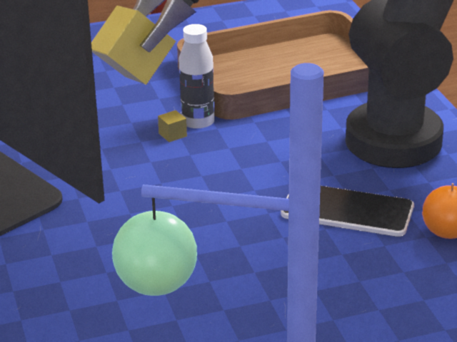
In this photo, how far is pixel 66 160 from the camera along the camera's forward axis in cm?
128.0

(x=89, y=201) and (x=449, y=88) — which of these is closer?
(x=89, y=201)

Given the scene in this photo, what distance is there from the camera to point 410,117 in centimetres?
154.1

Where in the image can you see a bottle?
(196, 78)

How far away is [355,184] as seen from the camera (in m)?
1.520

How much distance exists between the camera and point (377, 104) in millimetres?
1540

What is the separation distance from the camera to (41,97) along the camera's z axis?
1.266m

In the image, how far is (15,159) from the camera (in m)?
1.583

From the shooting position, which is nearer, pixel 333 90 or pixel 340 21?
pixel 333 90

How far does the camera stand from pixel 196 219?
1.462 metres

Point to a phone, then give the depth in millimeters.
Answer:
[363, 211], 1456 millimeters

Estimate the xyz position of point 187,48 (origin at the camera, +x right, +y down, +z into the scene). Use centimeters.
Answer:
(-5.3, -16.0, 158.9)

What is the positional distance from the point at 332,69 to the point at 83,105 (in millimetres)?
639

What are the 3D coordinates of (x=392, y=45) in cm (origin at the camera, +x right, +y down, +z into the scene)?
(19.5, -14.9, 145.6)

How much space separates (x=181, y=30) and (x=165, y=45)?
0.506 metres

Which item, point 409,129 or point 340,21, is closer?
point 409,129

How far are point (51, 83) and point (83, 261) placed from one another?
0.247m

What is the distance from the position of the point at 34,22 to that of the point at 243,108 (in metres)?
0.492

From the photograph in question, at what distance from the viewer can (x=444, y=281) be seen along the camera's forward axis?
1354 millimetres
